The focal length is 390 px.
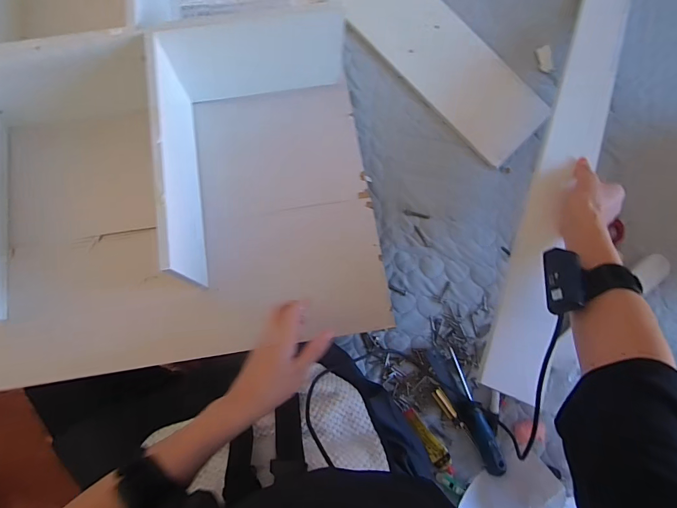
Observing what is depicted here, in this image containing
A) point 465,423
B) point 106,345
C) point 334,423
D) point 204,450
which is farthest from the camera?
point 465,423

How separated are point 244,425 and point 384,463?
18.1 centimetres

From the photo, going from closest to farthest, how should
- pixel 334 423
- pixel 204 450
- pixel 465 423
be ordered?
pixel 204 450 < pixel 334 423 < pixel 465 423

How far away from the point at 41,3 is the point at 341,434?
0.825m

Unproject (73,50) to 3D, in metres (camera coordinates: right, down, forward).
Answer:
(-0.322, -0.247, 0.463)

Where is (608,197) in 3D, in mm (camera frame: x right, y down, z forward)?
(340, -71, 501)

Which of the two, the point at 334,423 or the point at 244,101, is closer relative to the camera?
the point at 334,423

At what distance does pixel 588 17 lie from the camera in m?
0.642

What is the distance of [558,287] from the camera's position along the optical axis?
1.366 ft

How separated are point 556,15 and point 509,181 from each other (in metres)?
0.300

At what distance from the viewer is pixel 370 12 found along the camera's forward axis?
65.6cm

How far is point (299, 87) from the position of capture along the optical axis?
63.2 cm

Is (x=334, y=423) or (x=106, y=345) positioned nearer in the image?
(x=334, y=423)

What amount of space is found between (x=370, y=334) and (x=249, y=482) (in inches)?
11.60

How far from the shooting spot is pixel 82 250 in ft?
1.765

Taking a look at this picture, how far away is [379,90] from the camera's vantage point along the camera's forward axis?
2.135 feet

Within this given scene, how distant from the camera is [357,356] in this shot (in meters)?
0.617

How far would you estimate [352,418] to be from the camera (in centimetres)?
48.5

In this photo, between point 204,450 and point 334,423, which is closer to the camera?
point 204,450

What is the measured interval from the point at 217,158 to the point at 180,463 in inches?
16.42

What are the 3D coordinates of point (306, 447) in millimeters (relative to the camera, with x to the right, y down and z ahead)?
(-37, 221, 445)

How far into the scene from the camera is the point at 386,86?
0.652m

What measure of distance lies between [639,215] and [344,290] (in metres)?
0.535
